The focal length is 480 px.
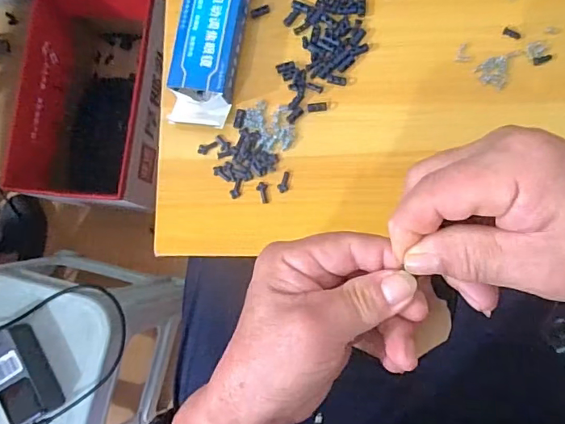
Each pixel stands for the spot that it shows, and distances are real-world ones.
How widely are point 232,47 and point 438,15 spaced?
7.86 inches

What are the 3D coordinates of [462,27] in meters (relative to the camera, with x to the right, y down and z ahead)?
(0.172, -0.176, 0.451)

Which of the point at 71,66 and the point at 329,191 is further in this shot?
the point at 71,66

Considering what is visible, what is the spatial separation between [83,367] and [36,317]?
0.340 ft

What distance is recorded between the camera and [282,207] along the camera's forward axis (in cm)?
45.6

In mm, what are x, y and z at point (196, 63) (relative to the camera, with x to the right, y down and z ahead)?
(-78, -137, 450)

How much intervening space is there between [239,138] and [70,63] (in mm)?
639

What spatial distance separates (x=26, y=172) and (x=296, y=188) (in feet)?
2.140

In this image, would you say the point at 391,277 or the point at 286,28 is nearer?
the point at 391,277

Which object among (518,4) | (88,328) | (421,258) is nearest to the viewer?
(421,258)

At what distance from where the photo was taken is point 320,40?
1.523ft

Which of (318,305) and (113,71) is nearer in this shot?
(318,305)

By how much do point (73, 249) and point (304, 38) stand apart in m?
0.774

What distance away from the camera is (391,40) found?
0.457m

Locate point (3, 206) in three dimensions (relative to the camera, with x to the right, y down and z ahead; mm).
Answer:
(-576, -13, 1039)

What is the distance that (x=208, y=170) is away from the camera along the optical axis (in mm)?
472

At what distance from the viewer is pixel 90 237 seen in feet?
3.439

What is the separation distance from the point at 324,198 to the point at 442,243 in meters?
0.241

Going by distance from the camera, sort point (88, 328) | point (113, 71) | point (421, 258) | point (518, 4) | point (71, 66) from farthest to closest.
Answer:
point (113, 71) → point (71, 66) → point (88, 328) → point (518, 4) → point (421, 258)

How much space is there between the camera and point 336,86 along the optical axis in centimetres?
46.0

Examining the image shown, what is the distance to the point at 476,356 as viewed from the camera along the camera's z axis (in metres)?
0.426

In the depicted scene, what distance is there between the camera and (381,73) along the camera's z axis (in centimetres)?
45.5

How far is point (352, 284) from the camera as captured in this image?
0.244m
